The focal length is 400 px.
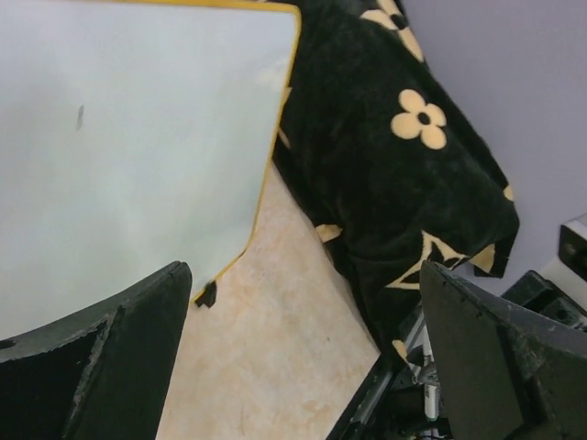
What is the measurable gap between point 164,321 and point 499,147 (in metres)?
0.757

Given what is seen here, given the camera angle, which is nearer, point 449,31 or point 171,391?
point 171,391

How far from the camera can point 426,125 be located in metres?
0.621

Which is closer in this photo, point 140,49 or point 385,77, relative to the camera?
point 140,49

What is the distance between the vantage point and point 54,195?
0.195 m

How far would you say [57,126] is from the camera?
18.0 centimetres

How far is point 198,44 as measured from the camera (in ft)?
0.804

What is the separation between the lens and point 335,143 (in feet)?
2.043

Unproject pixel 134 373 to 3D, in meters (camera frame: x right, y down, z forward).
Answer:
(-0.041, 0.039, 0.102)

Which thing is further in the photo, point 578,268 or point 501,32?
point 501,32

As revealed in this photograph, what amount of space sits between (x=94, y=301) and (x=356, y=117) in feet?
1.520

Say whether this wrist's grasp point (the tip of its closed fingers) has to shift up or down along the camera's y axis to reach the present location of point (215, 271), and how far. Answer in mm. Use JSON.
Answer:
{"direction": "down", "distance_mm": 37}

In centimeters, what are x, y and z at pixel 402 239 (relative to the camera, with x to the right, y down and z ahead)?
(16.8, 3.0, 60.9)

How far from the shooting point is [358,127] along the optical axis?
60.7cm

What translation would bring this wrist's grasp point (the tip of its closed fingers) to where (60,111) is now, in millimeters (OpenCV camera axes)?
(-108, -68, 29)

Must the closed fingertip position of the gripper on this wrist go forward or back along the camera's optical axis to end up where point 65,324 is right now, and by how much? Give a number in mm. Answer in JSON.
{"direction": "back", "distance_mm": 59}

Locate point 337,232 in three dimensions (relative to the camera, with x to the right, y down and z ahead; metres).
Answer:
(0.076, 0.021, 0.676)

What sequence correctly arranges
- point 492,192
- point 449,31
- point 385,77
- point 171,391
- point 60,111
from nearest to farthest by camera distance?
point 60,111 → point 171,391 → point 385,77 → point 492,192 → point 449,31

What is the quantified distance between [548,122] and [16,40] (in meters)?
0.770

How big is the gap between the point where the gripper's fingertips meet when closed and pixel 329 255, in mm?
535

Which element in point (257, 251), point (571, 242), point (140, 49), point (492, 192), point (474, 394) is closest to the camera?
point (474, 394)

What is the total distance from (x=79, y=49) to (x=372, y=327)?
60.2 centimetres

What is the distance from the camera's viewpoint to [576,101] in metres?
0.649

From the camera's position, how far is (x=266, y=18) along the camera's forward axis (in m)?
0.305

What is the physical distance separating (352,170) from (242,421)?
385 mm

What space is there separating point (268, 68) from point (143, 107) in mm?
149

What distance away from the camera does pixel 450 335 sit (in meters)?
0.117
